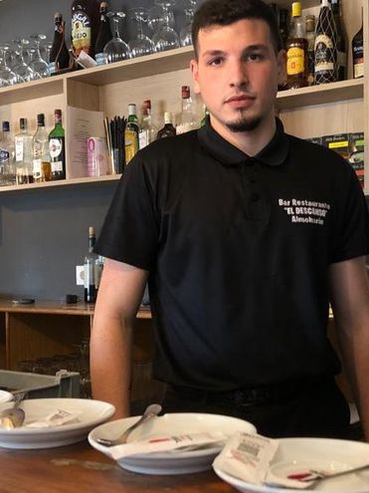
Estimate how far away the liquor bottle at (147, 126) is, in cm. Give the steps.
Edges: (147, 98), (143, 147)
Physical size ≈ 21.0 cm
Size in pixels = √((147 − 143)² + (147 − 98)²) = 49 px
Focal length ≈ 650 px
Distance from the camera = focal length × physical size ÷ size in pixels = 650 × 21.0 ÷ 49 = 278.6 cm
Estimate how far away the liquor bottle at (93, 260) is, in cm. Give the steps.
Edges: (92, 225), (91, 304)
Physical size ≈ 36.1 cm
Size in pixels = √((92 − 91)² + (304 − 225)²) = 79 px
Distance from the camera = focal length × physical size ÷ size in pixels = 650 × 36.1 ÷ 79 = 297.0 cm
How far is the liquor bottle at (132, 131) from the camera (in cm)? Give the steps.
Edges: (130, 103), (129, 161)
Physical size ≈ 24.8 cm
Size in pixels = √((130 − 129)² + (161 − 103)²) = 58 px
Distance from the camera = focal length × physical size ÷ size in pixels = 650 × 24.8 ÷ 58 = 277.9 cm
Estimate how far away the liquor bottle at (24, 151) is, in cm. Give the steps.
Edges: (23, 117), (23, 184)
Physical size ≈ 33.3 cm
Size in pixels = 184 − 117 = 67 px
Distance from the camera = focal length × physical size ÷ size in pixels = 650 × 33.3 ÷ 67 = 323.1 cm
